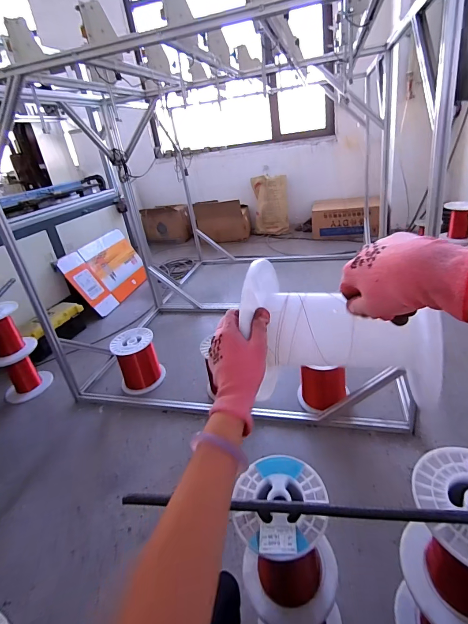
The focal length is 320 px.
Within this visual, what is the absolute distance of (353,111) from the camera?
1.907m

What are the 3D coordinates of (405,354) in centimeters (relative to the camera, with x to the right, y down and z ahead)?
(66.7, 15.0, 124.6)

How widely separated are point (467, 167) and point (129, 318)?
2481mm

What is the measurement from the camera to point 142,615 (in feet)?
0.899

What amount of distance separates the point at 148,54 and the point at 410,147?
1.852 meters

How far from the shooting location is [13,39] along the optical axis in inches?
36.17

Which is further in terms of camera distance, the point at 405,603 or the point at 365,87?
the point at 365,87

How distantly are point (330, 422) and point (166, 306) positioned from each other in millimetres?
1344

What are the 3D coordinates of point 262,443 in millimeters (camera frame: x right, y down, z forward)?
(104, 447, 1203)

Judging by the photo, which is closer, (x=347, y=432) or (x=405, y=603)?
(x=405, y=603)

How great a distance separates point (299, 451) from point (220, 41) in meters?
1.570

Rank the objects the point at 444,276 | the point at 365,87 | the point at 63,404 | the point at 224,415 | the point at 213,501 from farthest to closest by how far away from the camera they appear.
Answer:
the point at 365,87 > the point at 63,404 > the point at 224,415 > the point at 213,501 > the point at 444,276

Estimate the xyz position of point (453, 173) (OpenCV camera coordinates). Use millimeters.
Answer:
(1550, -991, 2081)

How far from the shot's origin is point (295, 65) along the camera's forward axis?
1196 millimetres

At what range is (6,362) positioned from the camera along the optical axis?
1.598 m

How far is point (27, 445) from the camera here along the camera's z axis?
1.480 metres

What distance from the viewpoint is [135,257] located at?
2.693 m

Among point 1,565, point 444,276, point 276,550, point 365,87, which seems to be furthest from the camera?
point 365,87

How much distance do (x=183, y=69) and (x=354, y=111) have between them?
1.118 meters

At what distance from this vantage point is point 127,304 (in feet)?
7.816

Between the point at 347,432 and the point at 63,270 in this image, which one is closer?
the point at 347,432

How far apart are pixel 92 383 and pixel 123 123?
1.380 m

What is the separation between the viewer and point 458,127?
194.8 cm
